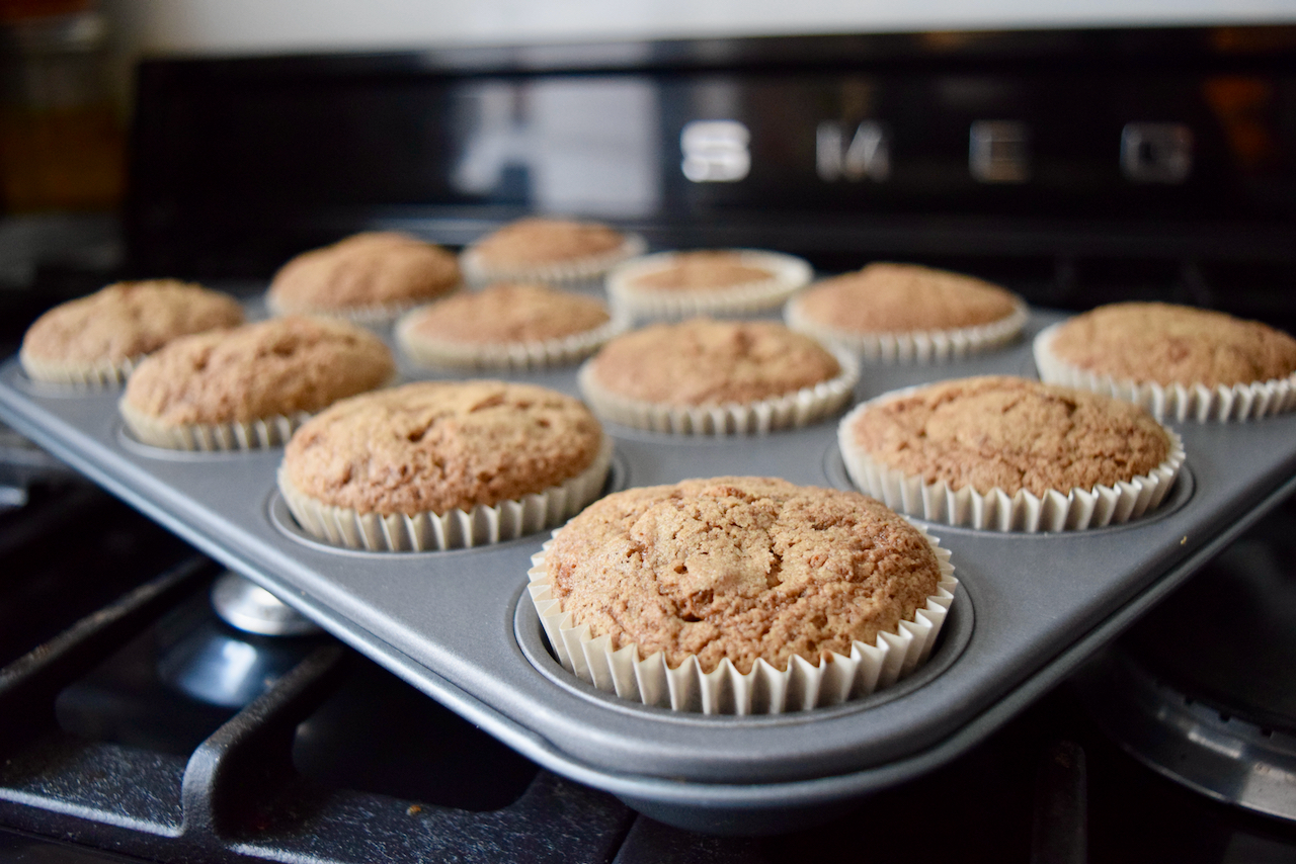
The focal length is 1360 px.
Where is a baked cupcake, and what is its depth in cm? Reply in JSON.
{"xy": [740, 594], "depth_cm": 22.9}
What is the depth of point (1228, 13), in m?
0.410
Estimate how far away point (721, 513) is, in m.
0.249
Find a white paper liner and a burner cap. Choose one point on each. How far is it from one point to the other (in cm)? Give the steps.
White paper liner: at (726, 674), depth ≈ 21.4 cm
Burner cap: at (257, 609), depth ≈ 30.3 cm
Offset in the image plane ≈ 10.0 cm
Depth offset = 30.3 - 21.4 = 8.9 cm
Distance = √(offset in the image plane² + depth offset²) = √(10.0² + 8.9²) = 13.4 cm
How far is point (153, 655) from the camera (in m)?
0.299
